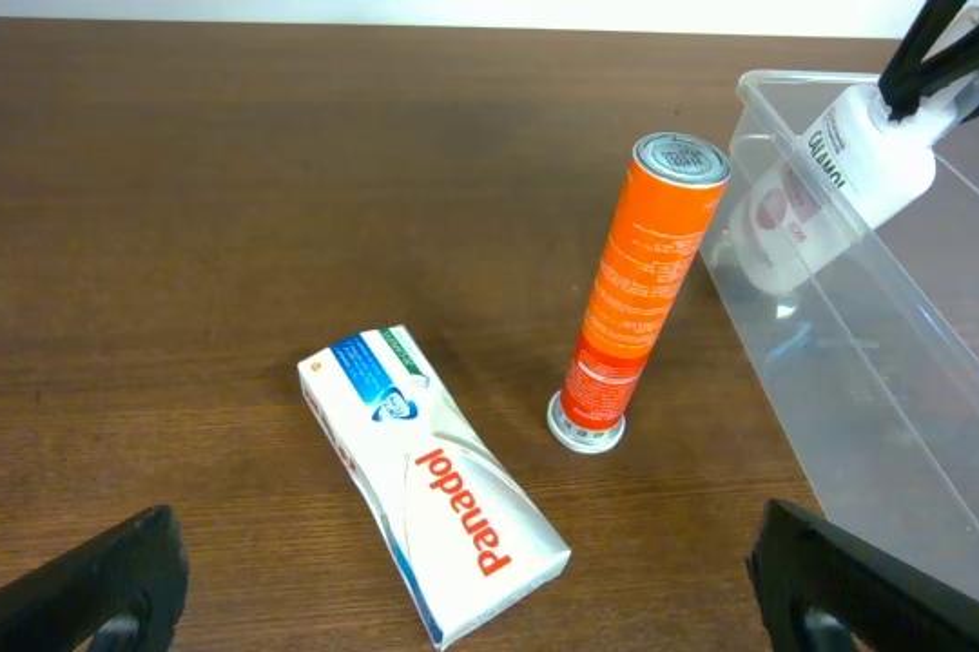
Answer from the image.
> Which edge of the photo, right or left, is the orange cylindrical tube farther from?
left
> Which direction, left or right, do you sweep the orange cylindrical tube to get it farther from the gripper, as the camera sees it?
right
